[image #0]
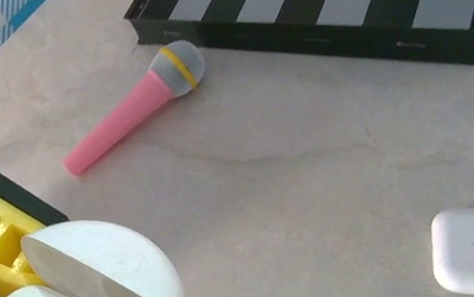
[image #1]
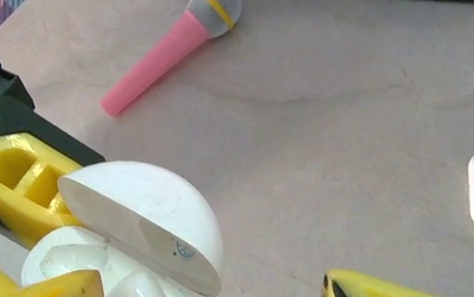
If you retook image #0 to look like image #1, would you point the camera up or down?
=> down
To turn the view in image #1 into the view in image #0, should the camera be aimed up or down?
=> up
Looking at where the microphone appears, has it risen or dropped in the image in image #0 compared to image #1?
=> dropped
